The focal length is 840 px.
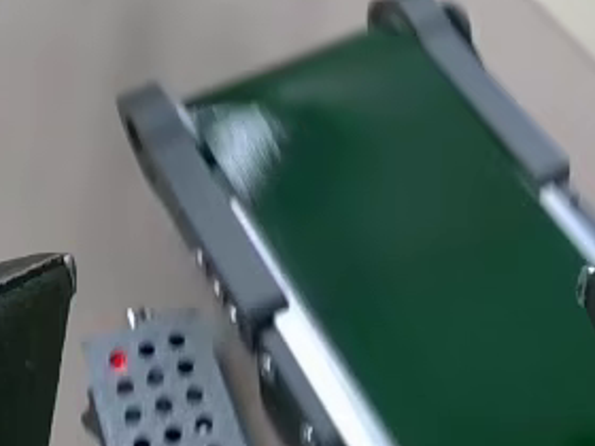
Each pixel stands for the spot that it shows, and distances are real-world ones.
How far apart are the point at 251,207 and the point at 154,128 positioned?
4.1 cm

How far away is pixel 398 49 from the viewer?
292 millimetres

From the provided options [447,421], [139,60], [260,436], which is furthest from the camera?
[139,60]

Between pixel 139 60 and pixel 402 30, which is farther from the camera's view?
pixel 139 60

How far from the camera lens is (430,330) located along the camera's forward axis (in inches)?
9.05

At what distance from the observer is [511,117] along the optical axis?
272mm

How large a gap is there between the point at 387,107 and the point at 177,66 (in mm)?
119

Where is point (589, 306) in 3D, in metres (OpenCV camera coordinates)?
(0.036, 0.010, 0.104)

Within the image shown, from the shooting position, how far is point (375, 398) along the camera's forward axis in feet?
0.71

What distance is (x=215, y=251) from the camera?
0.782 ft

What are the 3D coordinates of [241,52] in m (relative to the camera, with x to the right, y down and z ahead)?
(-0.025, -0.074, 0.366)

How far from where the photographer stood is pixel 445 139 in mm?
269

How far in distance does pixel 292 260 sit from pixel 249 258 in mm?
12

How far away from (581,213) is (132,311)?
14.9cm

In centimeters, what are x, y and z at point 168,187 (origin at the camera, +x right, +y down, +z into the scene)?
(-3.9, -1.1, 25.5)

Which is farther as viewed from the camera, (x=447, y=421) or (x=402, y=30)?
(x=402, y=30)

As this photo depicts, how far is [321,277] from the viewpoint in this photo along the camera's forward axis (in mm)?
238

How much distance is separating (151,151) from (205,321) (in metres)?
0.07

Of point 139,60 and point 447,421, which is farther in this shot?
point 139,60

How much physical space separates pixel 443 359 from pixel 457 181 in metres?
0.06

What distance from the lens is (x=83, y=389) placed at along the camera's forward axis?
278 millimetres

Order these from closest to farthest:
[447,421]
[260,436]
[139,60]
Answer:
1. [447,421]
2. [260,436]
3. [139,60]

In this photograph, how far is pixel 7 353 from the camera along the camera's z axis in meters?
0.08
